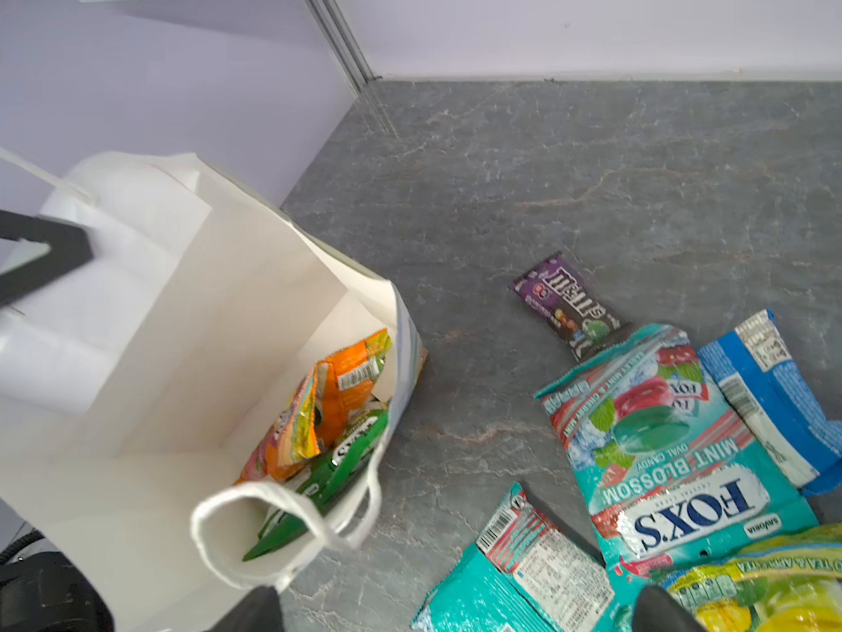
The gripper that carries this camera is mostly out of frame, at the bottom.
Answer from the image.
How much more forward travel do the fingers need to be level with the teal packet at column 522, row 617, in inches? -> 5.1 in
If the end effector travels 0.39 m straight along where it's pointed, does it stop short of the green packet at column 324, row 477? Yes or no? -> No
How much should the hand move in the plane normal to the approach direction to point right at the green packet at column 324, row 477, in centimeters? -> 9.7 cm to the left / 12.1 cm down
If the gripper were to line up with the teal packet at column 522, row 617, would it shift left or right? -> Right
